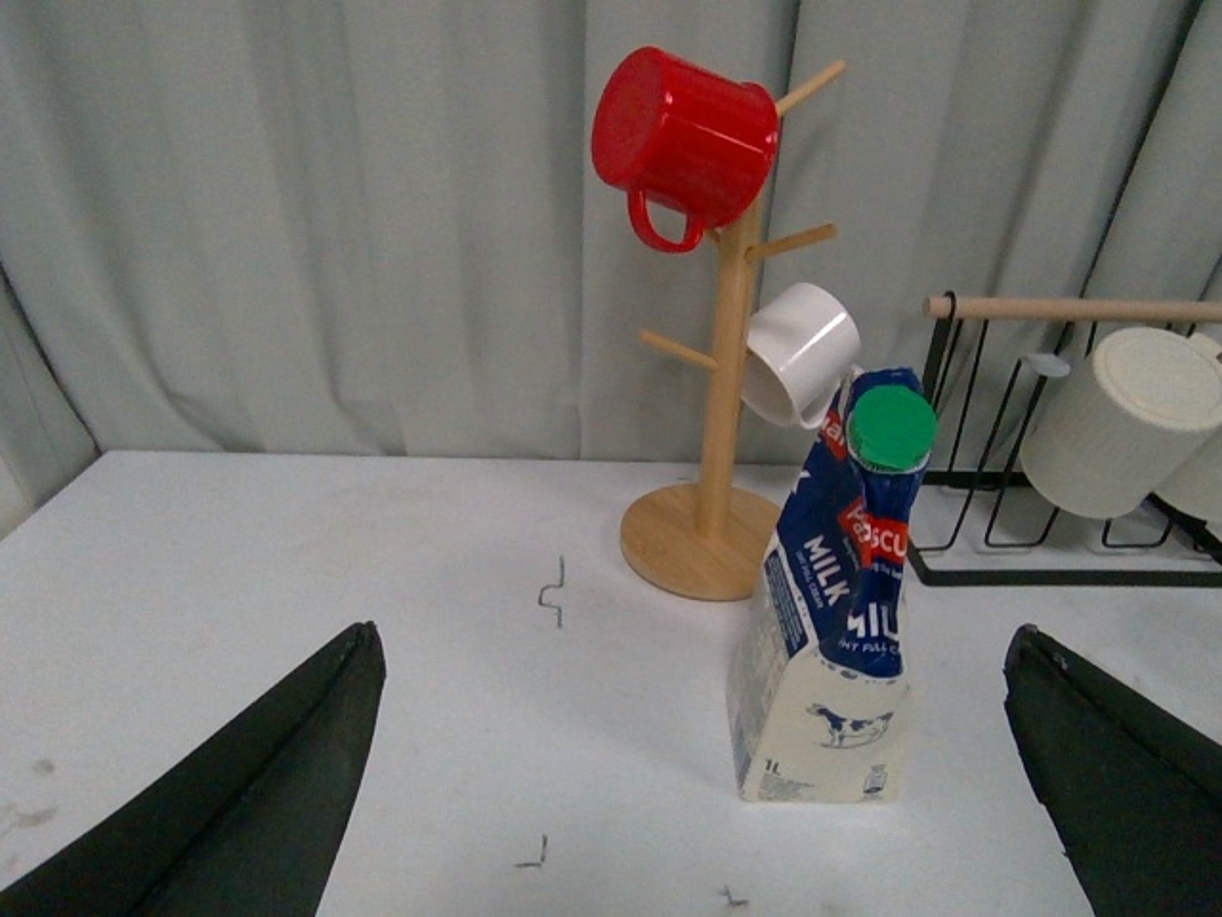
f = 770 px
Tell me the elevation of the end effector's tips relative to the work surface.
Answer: 25.9 centimetres
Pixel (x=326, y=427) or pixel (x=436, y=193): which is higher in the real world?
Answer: pixel (x=436, y=193)
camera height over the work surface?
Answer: 33.0 centimetres
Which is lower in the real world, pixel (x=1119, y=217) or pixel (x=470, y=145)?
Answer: pixel (x=1119, y=217)
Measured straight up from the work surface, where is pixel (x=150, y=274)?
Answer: 15.9 centimetres
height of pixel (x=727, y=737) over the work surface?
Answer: 0.0 centimetres
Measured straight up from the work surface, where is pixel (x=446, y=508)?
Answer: 0.0 centimetres
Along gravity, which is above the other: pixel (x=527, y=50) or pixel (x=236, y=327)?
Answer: pixel (x=527, y=50)
